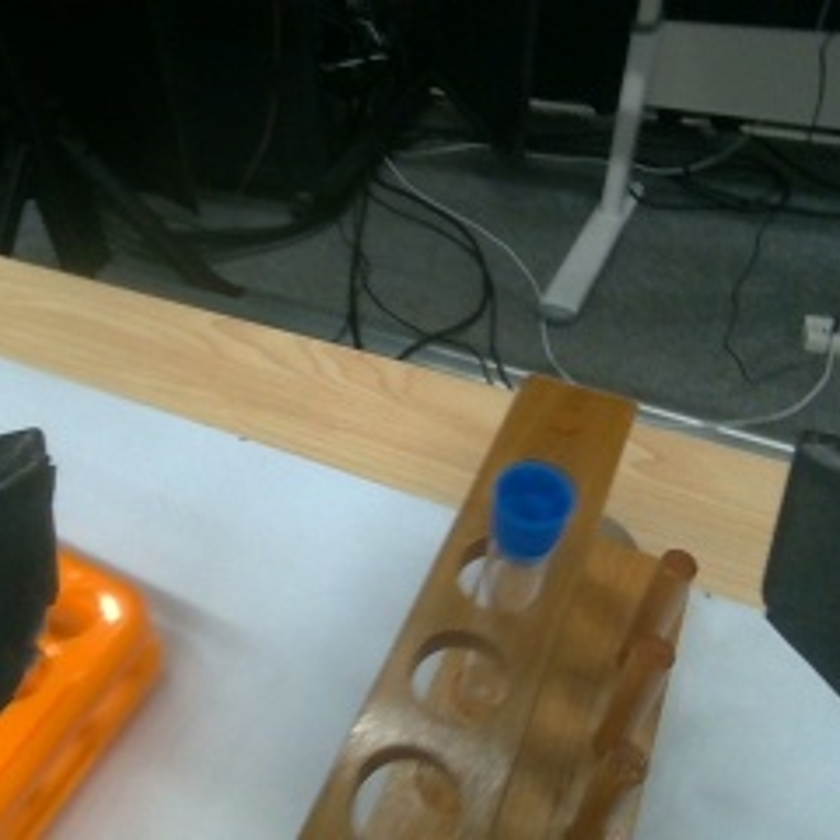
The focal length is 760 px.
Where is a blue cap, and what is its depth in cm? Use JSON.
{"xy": [537, 498], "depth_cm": 15.7}
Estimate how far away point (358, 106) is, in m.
1.730
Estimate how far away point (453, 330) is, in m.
1.411
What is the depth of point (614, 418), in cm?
22.7
